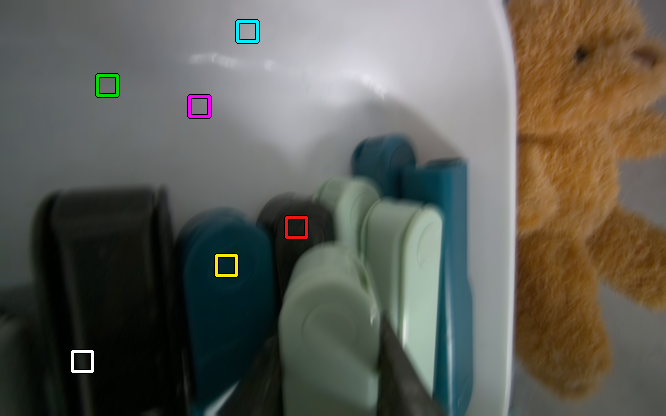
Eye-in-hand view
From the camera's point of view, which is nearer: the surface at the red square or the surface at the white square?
The surface at the white square
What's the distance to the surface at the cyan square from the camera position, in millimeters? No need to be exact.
94 millimeters
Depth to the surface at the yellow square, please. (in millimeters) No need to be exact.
77 millimeters
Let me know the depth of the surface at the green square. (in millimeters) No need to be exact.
77 millimeters
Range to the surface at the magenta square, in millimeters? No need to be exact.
92 millimeters
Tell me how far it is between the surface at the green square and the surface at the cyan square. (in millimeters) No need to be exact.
52 millimeters
